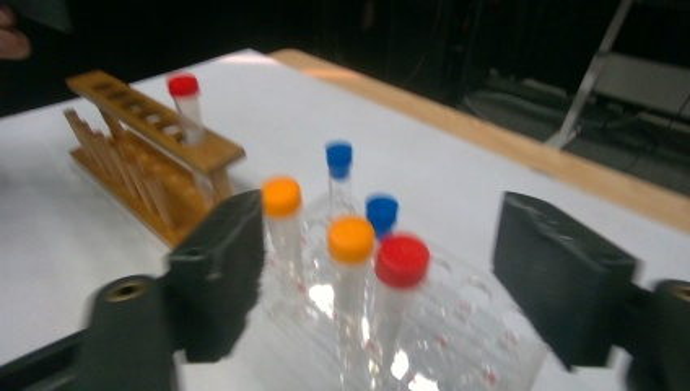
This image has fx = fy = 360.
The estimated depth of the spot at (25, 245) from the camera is 30.5 centimeters.
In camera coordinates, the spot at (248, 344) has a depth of 23.9 centimeters.
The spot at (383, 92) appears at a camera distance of 58.9 centimeters.
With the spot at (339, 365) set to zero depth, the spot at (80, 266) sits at 6.0 centimeters.
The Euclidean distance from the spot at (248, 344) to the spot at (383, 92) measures 46.2 centimeters.
